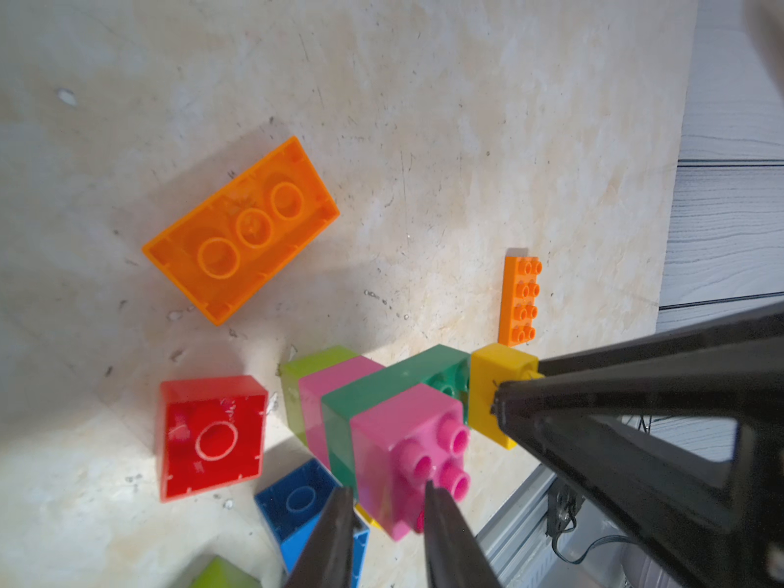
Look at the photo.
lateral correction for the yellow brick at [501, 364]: Right.
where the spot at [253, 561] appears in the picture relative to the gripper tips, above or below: Below.
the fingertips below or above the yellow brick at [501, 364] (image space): Below.
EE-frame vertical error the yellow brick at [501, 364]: Up 2cm.
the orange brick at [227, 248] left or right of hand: Left.
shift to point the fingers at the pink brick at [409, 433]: Right 1cm, up 2cm.
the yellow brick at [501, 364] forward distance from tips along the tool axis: 3cm.
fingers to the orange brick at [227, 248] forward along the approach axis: 5cm.
